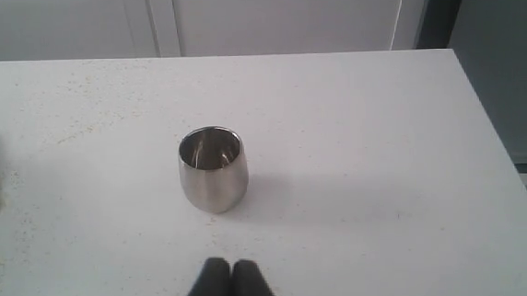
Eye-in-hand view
[request] The smooth round steel cup at (212, 160) less wide than 6 in?
Options: Yes | No
[reply] Yes
